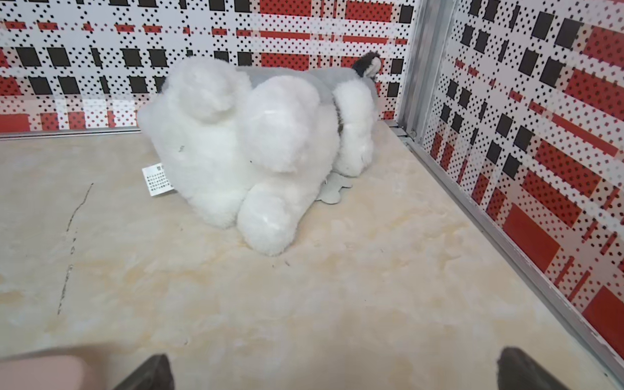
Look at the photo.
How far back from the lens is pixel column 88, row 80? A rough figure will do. 45 cm
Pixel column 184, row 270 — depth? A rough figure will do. 28 cm
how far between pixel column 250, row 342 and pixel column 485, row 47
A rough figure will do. 37 cm
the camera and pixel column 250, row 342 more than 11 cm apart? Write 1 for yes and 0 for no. 1
